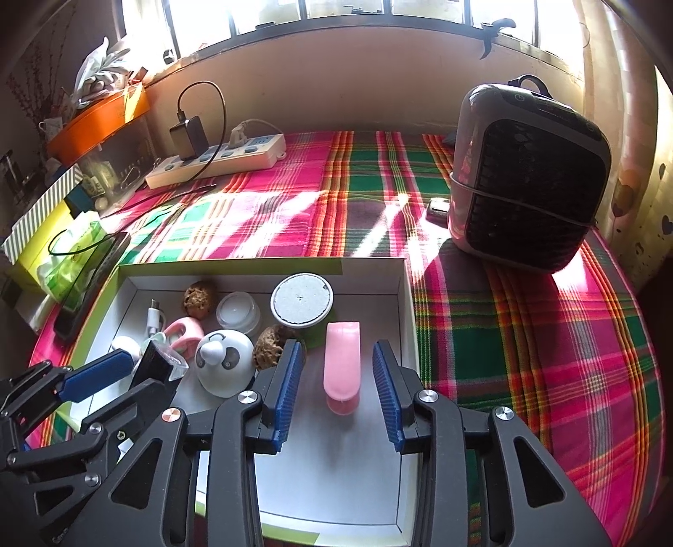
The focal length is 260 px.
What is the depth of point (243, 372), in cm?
12.8
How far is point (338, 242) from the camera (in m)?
0.208
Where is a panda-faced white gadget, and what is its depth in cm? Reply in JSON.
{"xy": [221, 368], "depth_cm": 12.7}
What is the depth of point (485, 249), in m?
0.164
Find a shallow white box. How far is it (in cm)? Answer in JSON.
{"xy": [406, 295], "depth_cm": 13.2}
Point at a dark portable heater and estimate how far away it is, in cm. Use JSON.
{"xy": [526, 185], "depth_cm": 11.7}
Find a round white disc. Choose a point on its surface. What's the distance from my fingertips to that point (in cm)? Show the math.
Where the fingertips would meet: pixel (336, 353), depth ≈ 12.9 cm
Round white disc: pixel (302, 299), depth ≈ 13.5 cm
Forward = object depth − fingertip depth = 13.5 − 12.9 = 0.6 cm
Right of the fingertips ≈ -1.8 cm
Down from the fingertips ≈ -2.8 cm
Distance = √(forward² + right² + down²) = √(0.6² + (-1.8)² + (-2.8)²) = 3.4 cm
